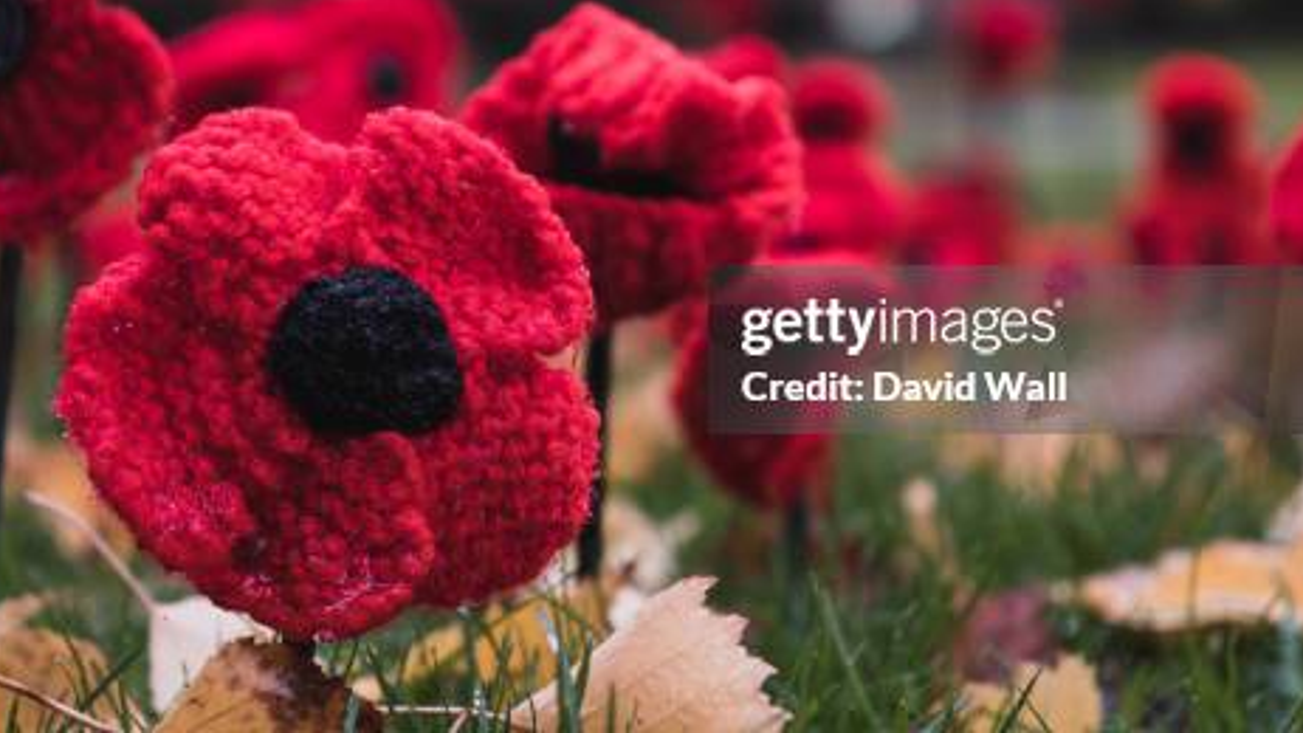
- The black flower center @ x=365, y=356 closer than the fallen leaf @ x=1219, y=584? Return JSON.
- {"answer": true}
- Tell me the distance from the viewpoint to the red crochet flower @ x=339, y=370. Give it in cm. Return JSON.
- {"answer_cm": 47.9}
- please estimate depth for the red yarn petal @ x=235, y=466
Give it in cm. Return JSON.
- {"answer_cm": 48.0}
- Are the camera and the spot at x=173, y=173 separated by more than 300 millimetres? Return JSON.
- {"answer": true}
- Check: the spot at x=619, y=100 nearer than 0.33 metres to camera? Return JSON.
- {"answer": false}
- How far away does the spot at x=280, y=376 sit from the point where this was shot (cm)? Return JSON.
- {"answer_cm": 48.3}
